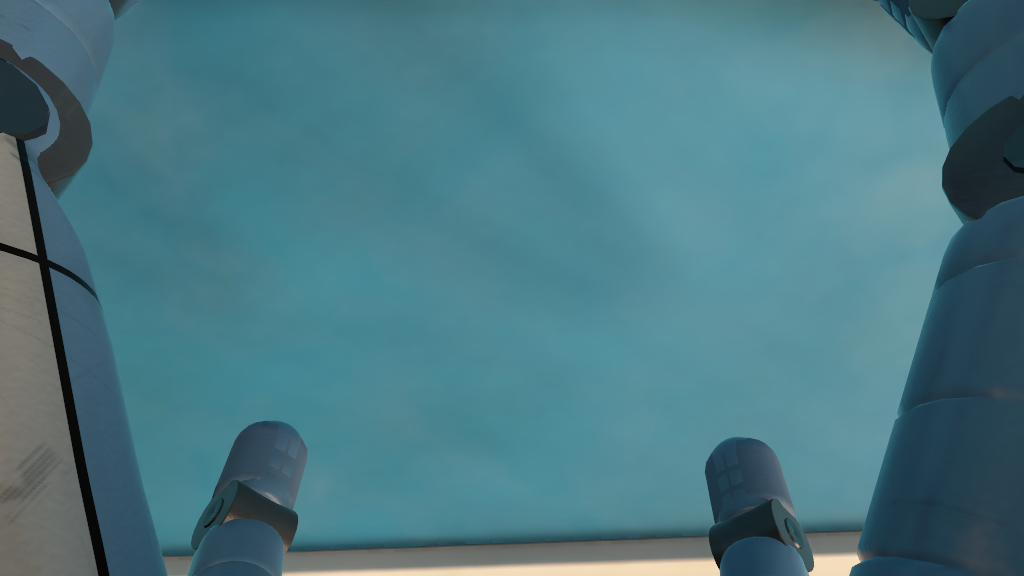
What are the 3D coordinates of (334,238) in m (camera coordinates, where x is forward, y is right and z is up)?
(0.198, -0.051, 0.014)

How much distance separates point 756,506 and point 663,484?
112 millimetres

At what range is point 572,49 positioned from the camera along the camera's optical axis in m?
0.163

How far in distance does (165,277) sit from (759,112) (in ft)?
0.570

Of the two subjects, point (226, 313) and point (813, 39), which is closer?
point (813, 39)

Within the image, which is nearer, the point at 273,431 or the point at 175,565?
the point at 273,431

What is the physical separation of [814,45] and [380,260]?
126 mm

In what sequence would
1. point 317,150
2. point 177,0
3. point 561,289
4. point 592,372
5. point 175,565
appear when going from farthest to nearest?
point 175,565 > point 592,372 > point 561,289 > point 317,150 > point 177,0

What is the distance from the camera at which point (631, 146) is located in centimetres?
17.8

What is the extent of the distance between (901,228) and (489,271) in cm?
11.5

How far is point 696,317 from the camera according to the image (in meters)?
0.212

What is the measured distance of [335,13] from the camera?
159 millimetres

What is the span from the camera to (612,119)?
0.569 feet

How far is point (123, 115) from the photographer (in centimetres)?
17.6

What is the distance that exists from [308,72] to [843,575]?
270 mm

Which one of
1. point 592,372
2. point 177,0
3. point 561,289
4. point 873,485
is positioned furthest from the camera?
point 873,485

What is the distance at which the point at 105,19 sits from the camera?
7.8cm

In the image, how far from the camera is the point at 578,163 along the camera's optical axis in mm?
181

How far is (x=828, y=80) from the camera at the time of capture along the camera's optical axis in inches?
6.52

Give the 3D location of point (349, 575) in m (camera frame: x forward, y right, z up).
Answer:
(0.288, -0.067, -0.119)

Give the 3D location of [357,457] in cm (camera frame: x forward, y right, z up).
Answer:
(25.9, -5.8, -6.3)

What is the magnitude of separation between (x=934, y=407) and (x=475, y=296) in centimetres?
16.4

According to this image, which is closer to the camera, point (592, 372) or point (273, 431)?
point (273, 431)
